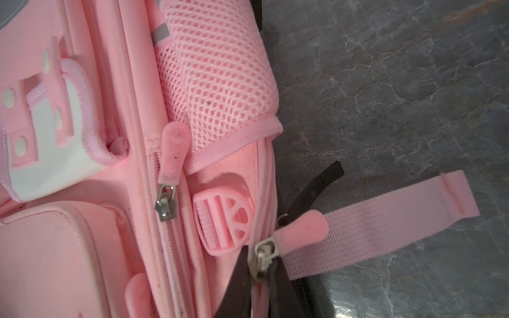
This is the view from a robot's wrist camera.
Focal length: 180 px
(1) Lateral offset, tool tip to the metal zipper slider at <262, 258>? In centimeters, please.
Solution: It comes to 0.2 centimeters to the right.
